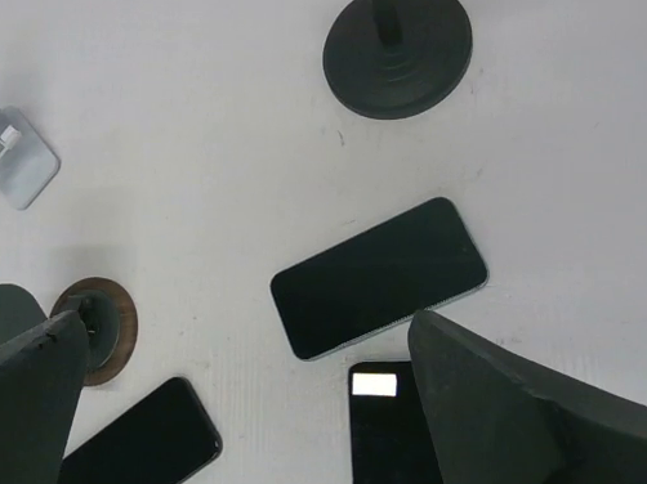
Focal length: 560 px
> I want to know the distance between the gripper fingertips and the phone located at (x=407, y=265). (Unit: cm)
26 centimeters
